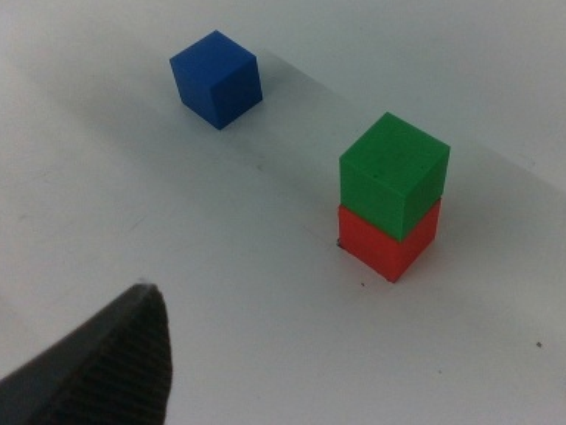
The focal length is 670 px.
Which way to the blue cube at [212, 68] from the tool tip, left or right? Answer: left
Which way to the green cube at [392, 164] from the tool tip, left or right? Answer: right
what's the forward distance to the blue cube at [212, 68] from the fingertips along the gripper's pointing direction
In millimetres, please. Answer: 426 mm
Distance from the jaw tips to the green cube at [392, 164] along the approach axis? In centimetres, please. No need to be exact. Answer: 27 cm
